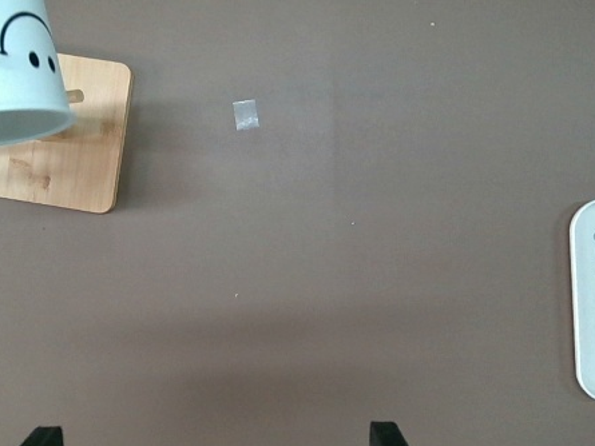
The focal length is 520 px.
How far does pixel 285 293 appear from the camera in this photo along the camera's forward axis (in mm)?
557

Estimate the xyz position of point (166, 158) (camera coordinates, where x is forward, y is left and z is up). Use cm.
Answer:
(54.6, 14.0, 6.9)

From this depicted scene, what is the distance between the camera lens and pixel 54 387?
0.543 meters

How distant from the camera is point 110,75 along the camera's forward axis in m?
0.535

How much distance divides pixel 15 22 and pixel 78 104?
0.280 metres

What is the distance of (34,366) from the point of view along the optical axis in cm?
54.1

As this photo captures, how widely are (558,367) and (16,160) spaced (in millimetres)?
624

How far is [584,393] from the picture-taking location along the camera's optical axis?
578mm

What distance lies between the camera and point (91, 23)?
0.538 m

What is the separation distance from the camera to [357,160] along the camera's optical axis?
22.01 inches

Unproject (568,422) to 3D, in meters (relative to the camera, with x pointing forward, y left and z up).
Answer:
(0.578, -0.293, -0.218)

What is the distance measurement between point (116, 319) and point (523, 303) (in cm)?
43.9

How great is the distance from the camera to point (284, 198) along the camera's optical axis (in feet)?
1.820

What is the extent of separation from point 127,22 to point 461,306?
46.8 centimetres

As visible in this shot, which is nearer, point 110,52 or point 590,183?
point 110,52

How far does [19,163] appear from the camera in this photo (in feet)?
1.742

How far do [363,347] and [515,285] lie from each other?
6.93 inches

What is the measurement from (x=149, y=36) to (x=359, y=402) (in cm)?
45.3

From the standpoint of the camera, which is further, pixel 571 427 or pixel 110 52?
pixel 571 427

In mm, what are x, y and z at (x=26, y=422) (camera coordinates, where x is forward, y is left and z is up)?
(541, 301, -222)
